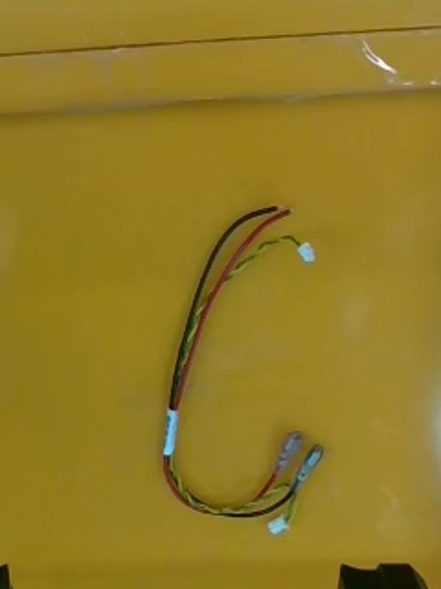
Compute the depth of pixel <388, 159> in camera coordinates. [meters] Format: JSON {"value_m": 0.266}
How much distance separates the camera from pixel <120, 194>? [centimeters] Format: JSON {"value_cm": 27.1}
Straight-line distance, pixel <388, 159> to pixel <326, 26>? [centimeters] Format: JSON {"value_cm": 9.1}
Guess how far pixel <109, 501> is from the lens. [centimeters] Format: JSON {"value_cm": 33.5}
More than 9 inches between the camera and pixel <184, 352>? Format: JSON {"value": true}
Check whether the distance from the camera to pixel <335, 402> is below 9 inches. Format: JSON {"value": false}
